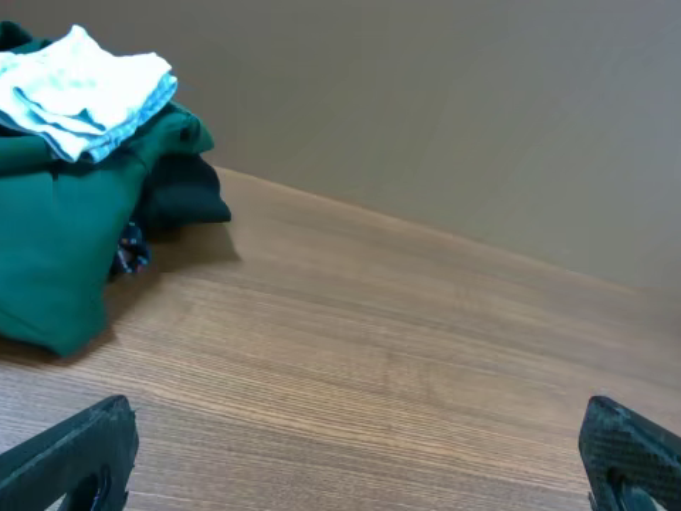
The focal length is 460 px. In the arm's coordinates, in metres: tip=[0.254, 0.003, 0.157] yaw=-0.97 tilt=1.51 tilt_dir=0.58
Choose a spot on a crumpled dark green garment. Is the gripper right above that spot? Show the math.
Crumpled dark green garment: pixel (6, 233)
Going straight down, the gripper lands: below the picture
Gap right in the picture ≈ -0.192 m
Gap up in the picture ≈ 0.180 m
Picture right, in the arm's axes = (cos(yaw), sin(yaw)) = (cos(-0.97), sin(-0.97)) = (0.565, -0.825)
Picture up, in the arm's axes = (-sin(yaw), cos(yaw)) = (0.825, 0.565)
Move = gap right × picture right + gap up × picture up = -0.192 × (0.565, -0.825) + 0.180 × (0.825, 0.565) = (0.040, 0.260) m
Goal = tip + move = (0.254, 0.003) + (0.040, 0.260) = (0.294, 0.263) m
Distance to move = √(0.040² + 0.260²) = 0.263 m
Lined up (within 0.02 m)? 0.263 ≥ 0.02, so no
